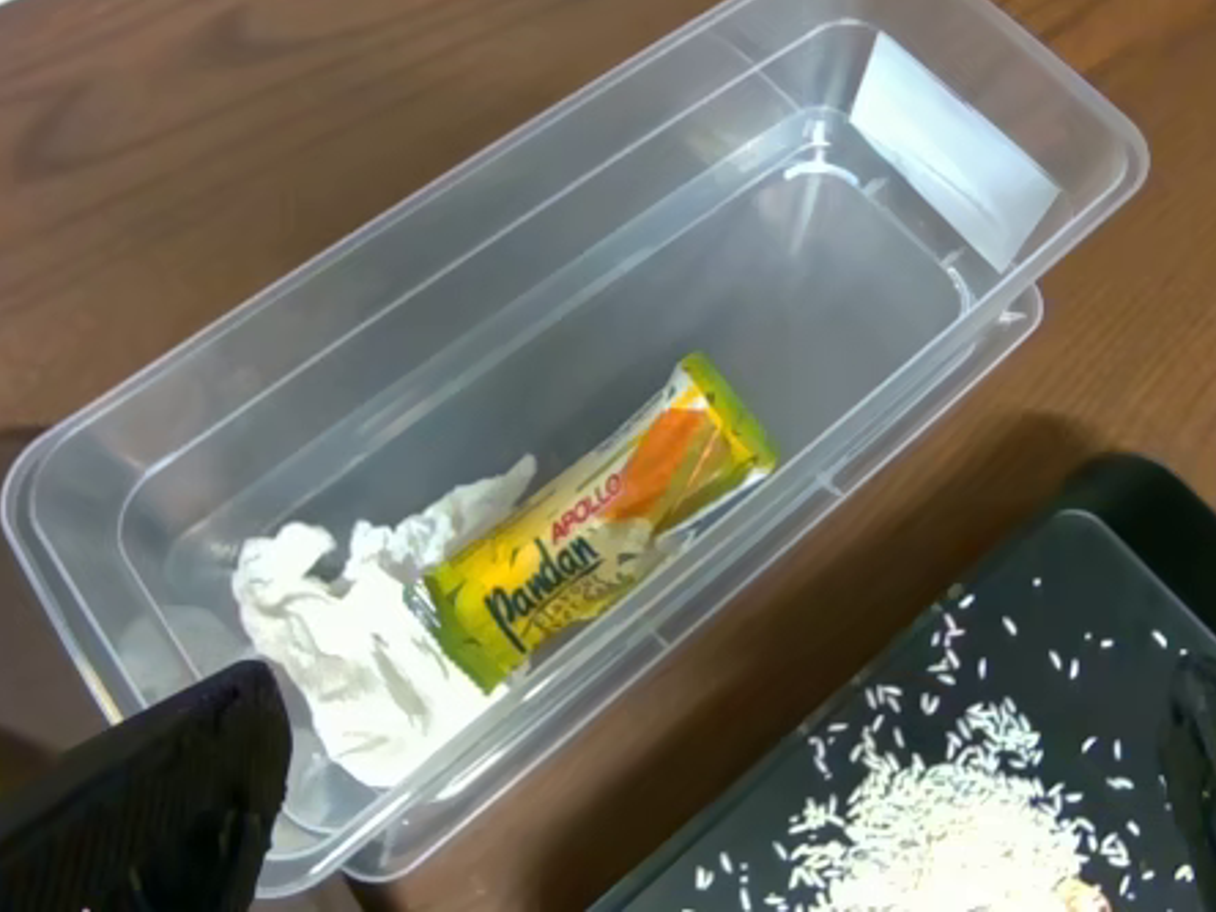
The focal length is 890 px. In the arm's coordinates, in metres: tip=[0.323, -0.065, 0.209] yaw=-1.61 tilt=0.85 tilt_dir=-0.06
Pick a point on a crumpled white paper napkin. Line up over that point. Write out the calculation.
Crumpled white paper napkin: at (346, 623)
Spot straight below the gripper: (689, 793)
Offset right in the picture ~ -0.108 m
Offset up in the picture ~ 0.046 m
Picture right, in the arm's axes = (cos(yaw), sin(yaw)) = (cos(-1.61), sin(-1.61)) = (-0.039, -0.999)
Picture up, in the arm's axes = (-sin(yaw), cos(yaw)) = (0.999, -0.039)
Move = offset right * picture right + offset up * picture up = -0.108 * (-0.039, -0.999) + 0.046 * (0.999, -0.039) = (0.050, 0.106) m
New position = tip + move = (0.323, -0.065) + (0.050, 0.106) = (0.373, 0.041) m
Length of the move = sqrt(0.050**2 + 0.106**2) = 0.117 m
Lined up to begin with (within 0.02 m)? 0.117 >= 0.02, so no
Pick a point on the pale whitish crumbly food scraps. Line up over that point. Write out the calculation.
Pale whitish crumbly food scraps: at (962, 803)
Spot straight below the gripper: (689, 793)
Offset right in the picture ~ 0.091 m
Offset up in the picture ~ -0.002 m
Picture right, in the arm's axes = (cos(yaw), sin(yaw)) = (cos(-1.61), sin(-1.61)) = (-0.039, -0.999)
Picture up, in the arm's axes = (-sin(yaw), cos(yaw)) = (0.999, -0.039)
Move = offset right * picture right + offset up * picture up = 0.091 * (-0.039, -0.999) + (-0.002) * (0.999, -0.039) = (-0.006, -0.091) m
New position = tip + move = (0.323, -0.065) + (-0.006, -0.091) = (0.317, -0.156) m
Length of the move = sqrt((-0.006)**2 + (-0.091)**2) = 0.091 m
Lined up to begin with (within 0.02 m)? 0.091 >= 0.02, so no
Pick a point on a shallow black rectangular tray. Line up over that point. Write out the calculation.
Shallow black rectangular tray: at (1209, 584)
Spot straight below the gripper: (689, 793)
Offset right in the picture ~ 0.181 m
Offset up in the picture ~ 0.067 m
Picture right, in the arm's axes = (cos(yaw), sin(yaw)) = (cos(-1.61), sin(-1.61)) = (-0.039, -0.999)
Picture up, in the arm's axes = (-sin(yaw), cos(yaw)) = (0.999, -0.039)
Move = offset right * picture right + offset up * picture up = 0.181 * (-0.039, -0.999) + 0.067 * (0.999, -0.039) = (0.060, -0.183) m
New position = tip + move = (0.323, -0.065) + (0.060, -0.183) = (0.383, -0.248) m
Length of the move = sqrt(0.060**2 + (-0.183)**2) = 0.193 m
Lined up to begin with (within 0.02 m)? 0.193 >= 0.02, so no
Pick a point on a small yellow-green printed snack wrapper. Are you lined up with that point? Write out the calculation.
Small yellow-green printed snack wrapper: at (606, 543)
Spot straight below the gripper: (689, 793)
Offset right in the picture ~ -0.030 m
Offset up in the picture ~ 0.079 m
Picture right, in the arm's axes = (cos(yaw), sin(yaw)) = (cos(-1.61), sin(-1.61)) = (-0.039, -0.999)
Picture up, in the arm's axes = (-sin(yaw), cos(yaw)) = (0.999, -0.039)
Move = offset right * picture right + offset up * picture up = -0.030 * (-0.039, -0.999) + 0.079 * (0.999, -0.039) = (0.080, 0.027) m
New position = tip + move = (0.323, -0.065) + (0.080, 0.027) = (0.403, -0.038) m
Length of the move = sqrt(0.080**2 + 0.027**2) = 0.084 m
Lined up (within 0.02 m)? 0.084 >= 0.02, so no
